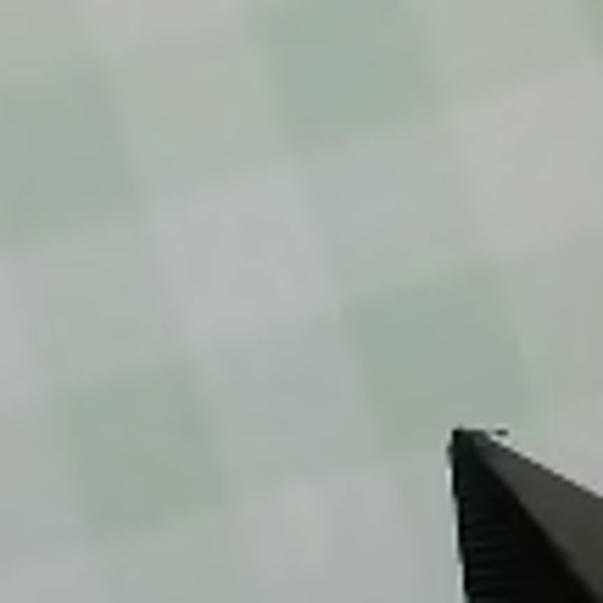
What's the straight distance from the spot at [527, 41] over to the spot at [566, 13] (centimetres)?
1.1 centimetres.
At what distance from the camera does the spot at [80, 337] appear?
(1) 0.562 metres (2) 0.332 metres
(2)
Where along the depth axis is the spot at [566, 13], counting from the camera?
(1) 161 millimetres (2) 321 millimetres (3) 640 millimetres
(2)
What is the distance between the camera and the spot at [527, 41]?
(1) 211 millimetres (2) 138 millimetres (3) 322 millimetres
(3)
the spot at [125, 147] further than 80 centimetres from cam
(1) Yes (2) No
(2)
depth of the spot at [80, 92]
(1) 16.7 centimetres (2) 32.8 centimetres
(2)
